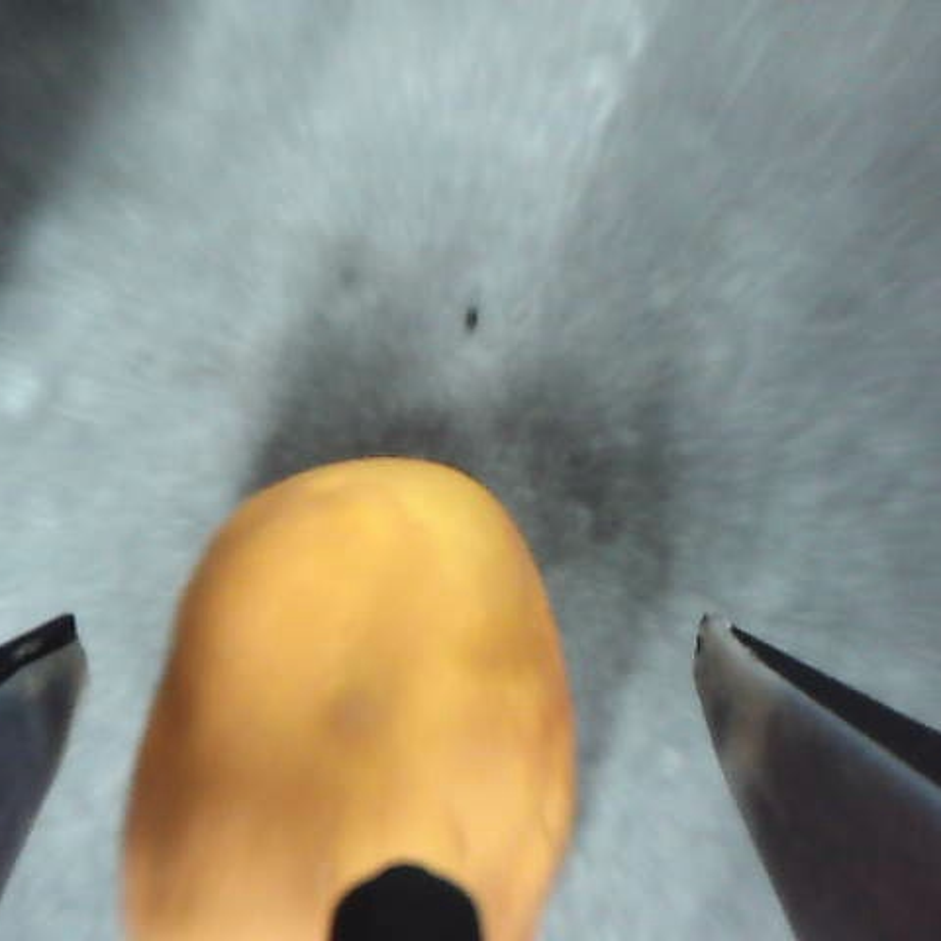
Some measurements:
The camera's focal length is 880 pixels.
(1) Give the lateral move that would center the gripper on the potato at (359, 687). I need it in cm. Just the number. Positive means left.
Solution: 0.4
